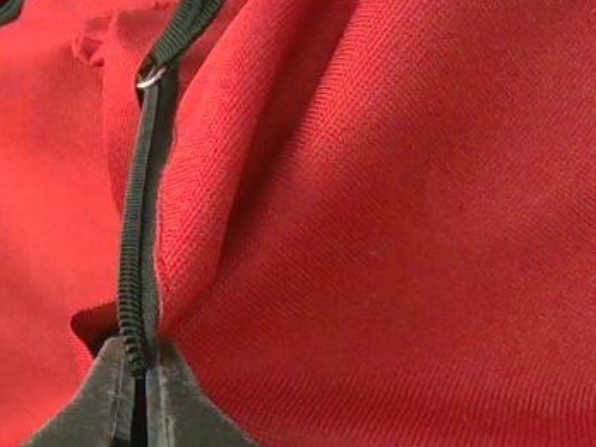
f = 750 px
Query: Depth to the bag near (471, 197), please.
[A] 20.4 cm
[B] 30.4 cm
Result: [A]
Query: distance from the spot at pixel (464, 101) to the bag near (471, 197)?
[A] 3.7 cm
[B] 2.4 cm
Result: [B]
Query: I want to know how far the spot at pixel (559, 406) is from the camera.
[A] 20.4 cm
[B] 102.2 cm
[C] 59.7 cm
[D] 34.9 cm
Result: [A]
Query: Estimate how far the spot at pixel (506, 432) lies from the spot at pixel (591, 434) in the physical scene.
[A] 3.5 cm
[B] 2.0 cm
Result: [B]
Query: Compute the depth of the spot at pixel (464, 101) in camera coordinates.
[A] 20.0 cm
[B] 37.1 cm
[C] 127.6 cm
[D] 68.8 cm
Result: [A]
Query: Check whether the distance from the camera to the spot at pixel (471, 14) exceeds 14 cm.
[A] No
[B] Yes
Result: [B]
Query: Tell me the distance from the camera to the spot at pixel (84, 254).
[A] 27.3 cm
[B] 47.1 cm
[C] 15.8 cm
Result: [A]
